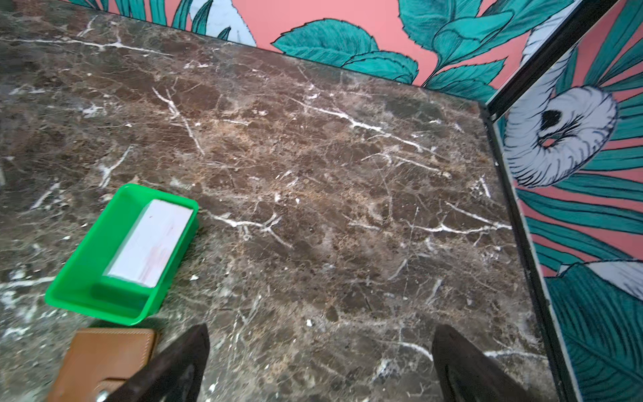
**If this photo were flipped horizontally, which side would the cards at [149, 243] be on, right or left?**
Right.

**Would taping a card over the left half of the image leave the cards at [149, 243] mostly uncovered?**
No.

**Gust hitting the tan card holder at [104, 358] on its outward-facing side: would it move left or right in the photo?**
Right.

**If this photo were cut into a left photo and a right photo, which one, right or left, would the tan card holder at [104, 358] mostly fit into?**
Left.

